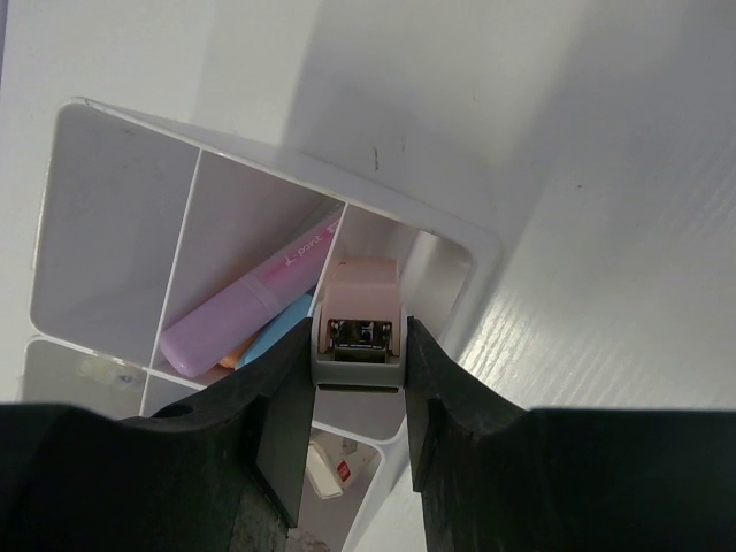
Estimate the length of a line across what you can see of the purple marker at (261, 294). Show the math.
Real size ≈ 2.1 cm
Edge pixels: (247, 274), (276, 316)
Size in the image = √((276 − 247)² + (316 − 274)²) = 51 px
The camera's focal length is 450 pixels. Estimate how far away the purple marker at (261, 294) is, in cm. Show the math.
Depth = focal length × real size / size in the image = 450 × 2.1 / 51 = 18.5 cm
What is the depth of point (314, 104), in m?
0.262
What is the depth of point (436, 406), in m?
0.079
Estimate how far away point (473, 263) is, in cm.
23.4
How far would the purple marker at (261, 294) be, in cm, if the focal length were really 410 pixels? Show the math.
Depth = focal length × real size / size in the image = 410 × 2.1 / 51 = 16.9 cm
